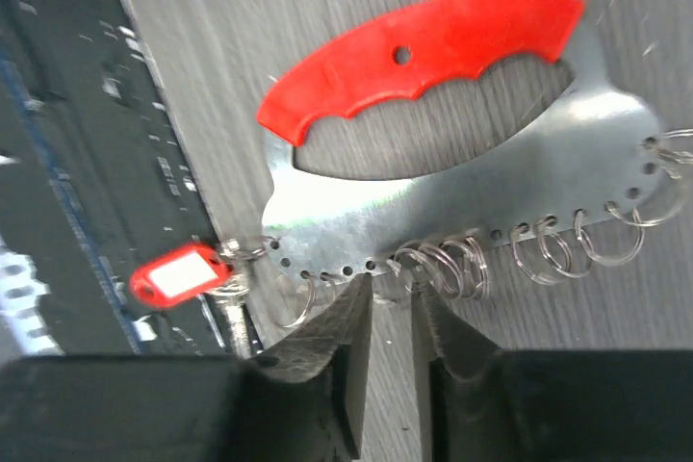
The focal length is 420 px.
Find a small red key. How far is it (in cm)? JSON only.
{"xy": [189, 271], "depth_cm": 17.9}
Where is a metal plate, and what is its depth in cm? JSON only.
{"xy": [566, 167], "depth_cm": 14.5}
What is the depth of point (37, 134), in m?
0.174
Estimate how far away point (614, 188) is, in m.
0.144
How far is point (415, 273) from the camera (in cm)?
16.6
